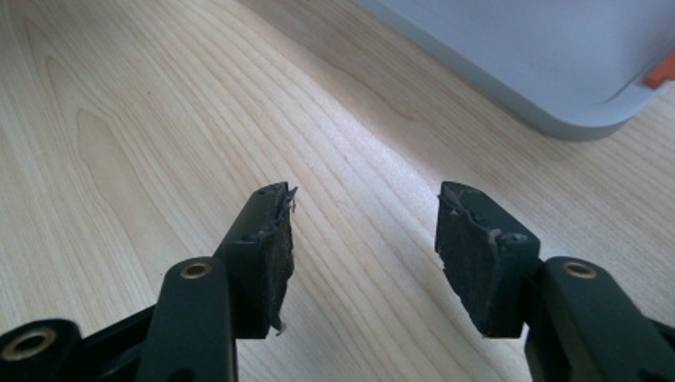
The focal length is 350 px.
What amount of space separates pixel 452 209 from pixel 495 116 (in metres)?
0.081

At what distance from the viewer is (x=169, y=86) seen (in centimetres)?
19.8

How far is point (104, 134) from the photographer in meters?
0.198

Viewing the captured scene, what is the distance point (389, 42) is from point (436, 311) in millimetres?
128

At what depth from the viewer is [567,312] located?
0.057 meters

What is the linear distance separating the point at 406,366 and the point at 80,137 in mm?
214

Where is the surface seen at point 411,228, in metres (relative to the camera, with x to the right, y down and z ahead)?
(0.030, 0.015, 0.142)

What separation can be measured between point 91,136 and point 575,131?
0.800 ft

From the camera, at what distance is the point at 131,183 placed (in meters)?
0.182

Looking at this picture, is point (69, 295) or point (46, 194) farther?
point (46, 194)

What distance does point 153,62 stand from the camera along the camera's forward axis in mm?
207

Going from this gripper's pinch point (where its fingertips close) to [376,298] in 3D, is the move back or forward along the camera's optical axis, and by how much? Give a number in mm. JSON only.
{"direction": "forward", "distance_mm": 24}

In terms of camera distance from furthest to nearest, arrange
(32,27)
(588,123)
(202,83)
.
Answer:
(32,27) > (202,83) > (588,123)

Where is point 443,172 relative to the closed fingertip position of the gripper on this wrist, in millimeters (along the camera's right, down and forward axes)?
(36, -14, 33)

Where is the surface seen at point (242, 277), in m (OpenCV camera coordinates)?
(-0.020, 0.018, 0.073)

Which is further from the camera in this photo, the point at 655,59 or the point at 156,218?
the point at 156,218

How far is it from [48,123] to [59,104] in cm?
1.4

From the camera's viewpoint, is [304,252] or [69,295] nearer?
[304,252]

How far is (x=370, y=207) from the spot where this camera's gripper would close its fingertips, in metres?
0.036

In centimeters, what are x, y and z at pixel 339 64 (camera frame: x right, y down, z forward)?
(0.2, -6.4, 17.5)

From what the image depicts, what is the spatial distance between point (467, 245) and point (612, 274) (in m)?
0.079

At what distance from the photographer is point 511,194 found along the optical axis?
0.137m

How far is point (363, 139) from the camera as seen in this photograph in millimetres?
159

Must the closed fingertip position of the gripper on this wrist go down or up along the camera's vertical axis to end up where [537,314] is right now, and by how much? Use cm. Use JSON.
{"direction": "down", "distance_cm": 1.8}

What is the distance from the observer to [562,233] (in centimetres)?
12.8

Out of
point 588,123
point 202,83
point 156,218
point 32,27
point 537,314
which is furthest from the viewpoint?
point 32,27

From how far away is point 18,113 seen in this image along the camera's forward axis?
22.1 cm
